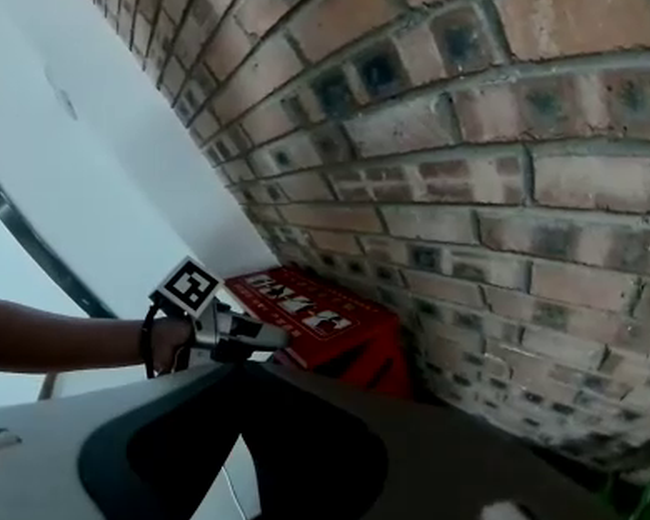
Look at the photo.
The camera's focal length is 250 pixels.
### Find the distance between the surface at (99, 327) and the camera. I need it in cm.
Around 21.7 cm.

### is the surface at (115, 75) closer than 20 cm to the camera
No

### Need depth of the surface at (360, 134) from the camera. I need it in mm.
I'd estimate 278 mm.

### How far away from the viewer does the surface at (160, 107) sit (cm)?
About 45.3 cm from the camera.

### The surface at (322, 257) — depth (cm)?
Approximately 56.3 cm.

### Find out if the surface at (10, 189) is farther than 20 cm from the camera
Yes

